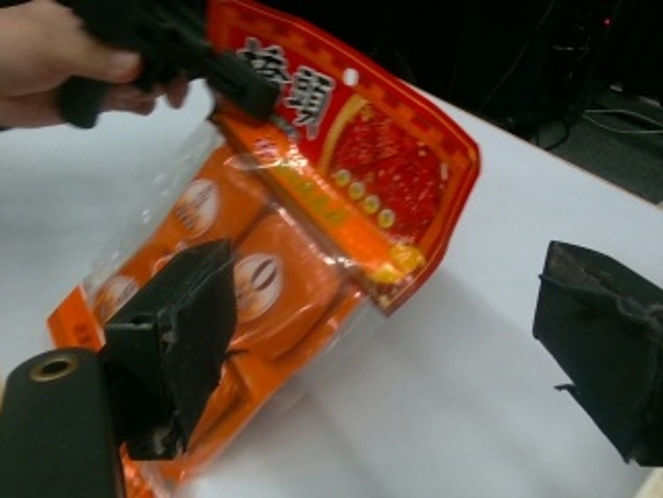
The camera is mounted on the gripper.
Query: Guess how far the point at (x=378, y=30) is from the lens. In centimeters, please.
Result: 152.3 centimeters.
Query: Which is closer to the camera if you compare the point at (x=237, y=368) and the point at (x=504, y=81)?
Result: The point at (x=237, y=368).
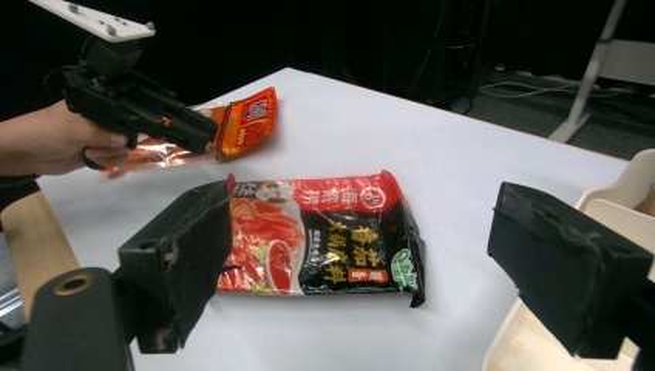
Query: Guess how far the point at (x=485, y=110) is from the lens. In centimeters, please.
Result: 175.2 centimeters.
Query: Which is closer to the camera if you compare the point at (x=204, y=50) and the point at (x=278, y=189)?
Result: The point at (x=278, y=189).
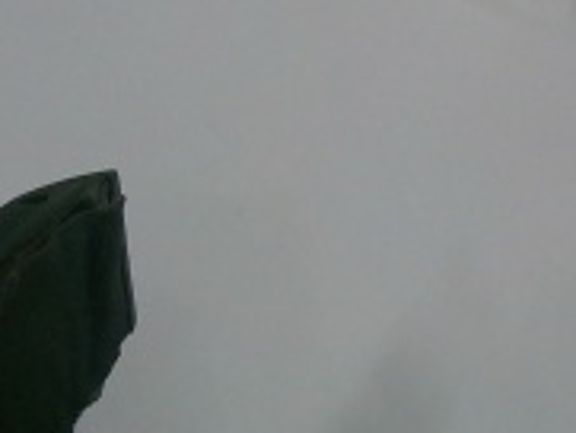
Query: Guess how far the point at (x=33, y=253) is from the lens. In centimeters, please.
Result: 7.4 centimeters.
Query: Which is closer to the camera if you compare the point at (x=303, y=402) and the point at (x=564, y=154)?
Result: The point at (x=303, y=402).
